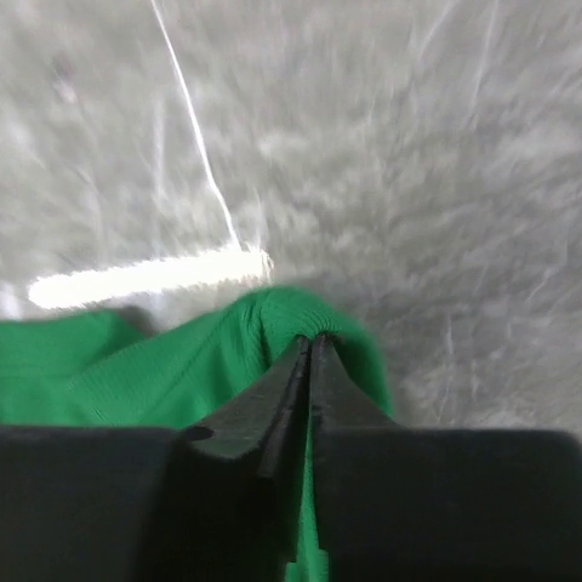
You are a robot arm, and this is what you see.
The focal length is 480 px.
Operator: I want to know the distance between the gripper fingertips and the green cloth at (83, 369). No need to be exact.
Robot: About 11 centimetres.
